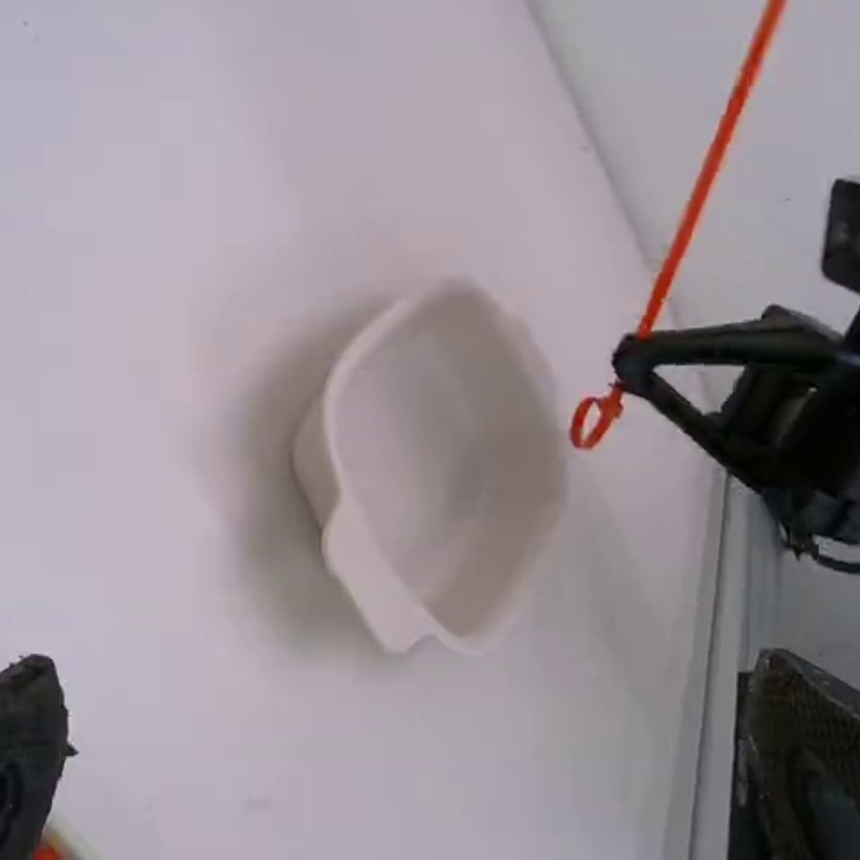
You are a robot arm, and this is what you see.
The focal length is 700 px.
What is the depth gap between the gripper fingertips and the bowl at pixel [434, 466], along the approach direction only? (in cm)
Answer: 25.9
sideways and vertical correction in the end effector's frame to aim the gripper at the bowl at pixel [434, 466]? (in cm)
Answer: 1.6 to the right and 10.6 down
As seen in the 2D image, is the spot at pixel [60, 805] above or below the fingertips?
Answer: below
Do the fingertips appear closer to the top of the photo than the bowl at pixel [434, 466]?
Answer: no
